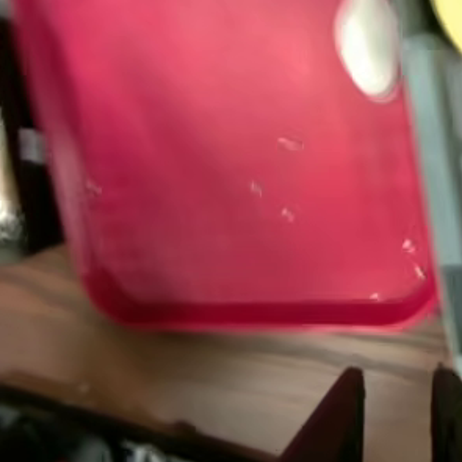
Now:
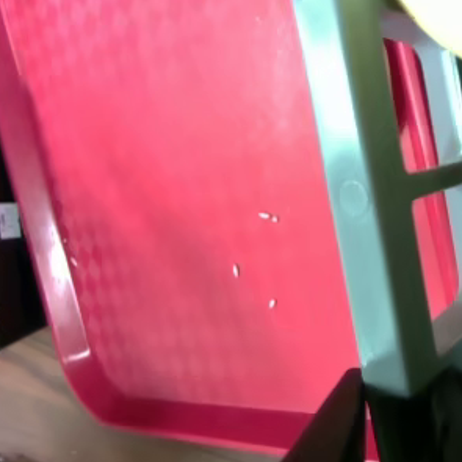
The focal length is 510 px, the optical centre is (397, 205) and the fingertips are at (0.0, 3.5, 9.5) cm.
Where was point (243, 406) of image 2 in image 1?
[253, 301]
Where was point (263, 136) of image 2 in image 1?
[288, 79]
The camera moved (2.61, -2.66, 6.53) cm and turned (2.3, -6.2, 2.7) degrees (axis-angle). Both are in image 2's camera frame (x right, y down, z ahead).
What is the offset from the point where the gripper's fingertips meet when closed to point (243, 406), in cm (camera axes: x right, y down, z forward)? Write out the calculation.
Match in image 1: (253, 301)
Lens distortion: small
Corrected for the turn = (253, 301) rotated by (-2.3, 6.2, -2.7) degrees = (315, 325)
Parallax in y = 325 − 406 = -81 px
Pixels from centre = 325 − 205 = 120 px
Depth = (focal length × move down − pixels from centre × move ahead) ÷ parallax = (510 × (-2.66) − 120 × 6.53) ÷ (-81) = (-1356.6 − 783.6) ÷ (-81) = -2140.2 ÷ (-81) = 26.4 cm
Right of the camera = (x − centre x) × depth ÷ focal length = (243 − 397) × 26.4 ÷ 510 = -8.0 cm
Down from the camera = (y − centre y) × depth ÷ focal length = (406 − 205) × 26.4 ÷ 510 = 10.4 cm
Offset = (right, down, depth) − fingertips = (-8.0, 10.4, 26.4) − (0.0, 3.5, 9.5) = (-8.0, 6.9, 16.9) cm
Between the fingers? no
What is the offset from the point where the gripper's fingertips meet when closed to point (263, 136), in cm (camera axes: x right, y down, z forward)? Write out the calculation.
Match in image 1: (288, 79)
Lens distortion: small
Corrected for the turn = (288, 79) rotated by (-2.3, 6.2, -2.7) degrees = (340, 106)
Parallax in x = 340 − 263 = 77 px
Pixels from centre = 340 − 397 = -57 px
Depth = (focal length × move right − pixels from centre × move ahead) ÷ parallax = (510 × 2.61 − (-57) × 6.53) ÷ 77 = (1331.1 − (-372.21)) ÷ 77 = 1703.31 ÷ 77 = 22.1 cm
Right of the camera = (x − centre x) × depth ÷ focal length = (263 − 397) × 22.1 ÷ 510 = -5.8 cm
Down from the camera = (y − centre y) × depth ÷ focal length = (136 − 205) × 22.1 ÷ 510 = -3.0 cm
Offset = (right, down, depth) − fingertips = (-5.8, -3.0, 22.1) − (0.0, 3.5, 9.5) = (-5.8, -6.5, 12.6) cm
Between the fingers? no
